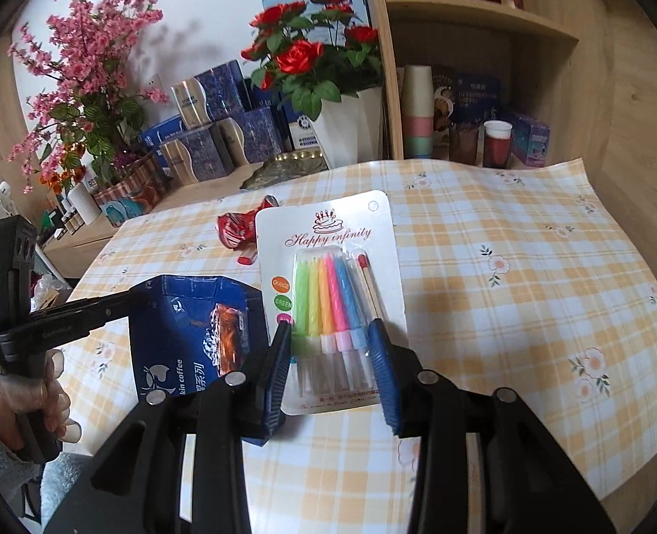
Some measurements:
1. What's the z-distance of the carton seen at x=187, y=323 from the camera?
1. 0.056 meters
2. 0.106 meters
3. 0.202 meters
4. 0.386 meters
3
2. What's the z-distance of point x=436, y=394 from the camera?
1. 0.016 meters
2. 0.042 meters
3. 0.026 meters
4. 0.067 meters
4
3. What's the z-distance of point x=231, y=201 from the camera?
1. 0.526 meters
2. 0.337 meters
1
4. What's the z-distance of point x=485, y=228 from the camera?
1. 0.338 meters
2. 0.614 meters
1
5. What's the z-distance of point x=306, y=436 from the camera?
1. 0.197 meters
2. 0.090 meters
1
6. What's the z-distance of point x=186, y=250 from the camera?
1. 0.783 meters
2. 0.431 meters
2
